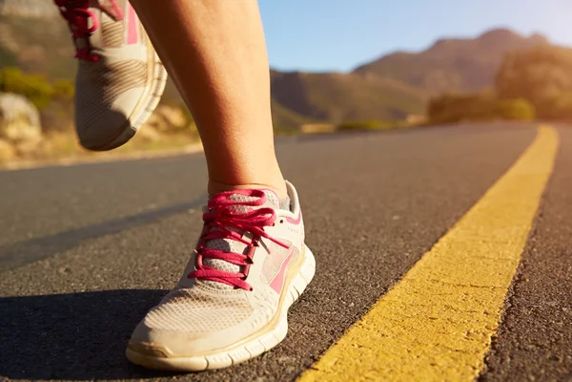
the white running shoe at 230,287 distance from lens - 79.4 centimeters
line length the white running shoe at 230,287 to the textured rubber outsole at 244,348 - 6.7 centimeters
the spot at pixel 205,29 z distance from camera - 76.9 centimeters
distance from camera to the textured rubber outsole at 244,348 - 75.1 centimeters
